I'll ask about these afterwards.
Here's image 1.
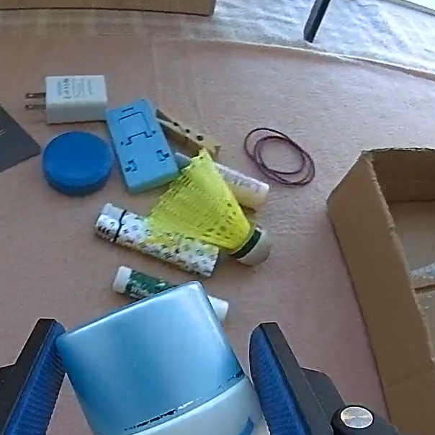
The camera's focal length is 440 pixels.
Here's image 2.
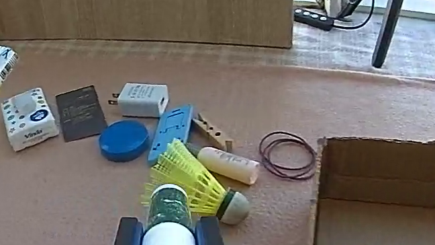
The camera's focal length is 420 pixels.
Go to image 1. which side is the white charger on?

left

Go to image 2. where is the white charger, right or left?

left

